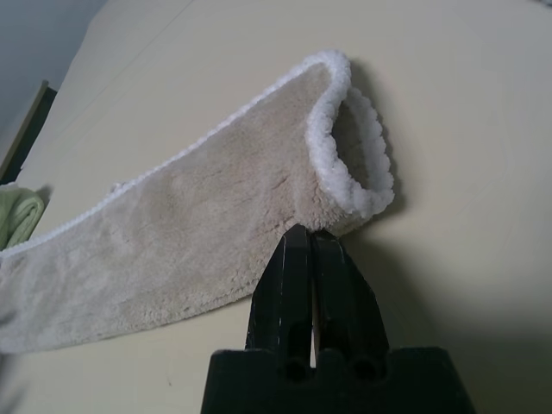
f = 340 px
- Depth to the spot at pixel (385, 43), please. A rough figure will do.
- 167 mm.
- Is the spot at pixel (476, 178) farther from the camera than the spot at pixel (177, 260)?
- No.
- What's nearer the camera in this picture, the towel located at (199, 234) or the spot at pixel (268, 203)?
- The spot at pixel (268, 203).
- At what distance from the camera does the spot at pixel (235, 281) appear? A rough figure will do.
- 153 mm.
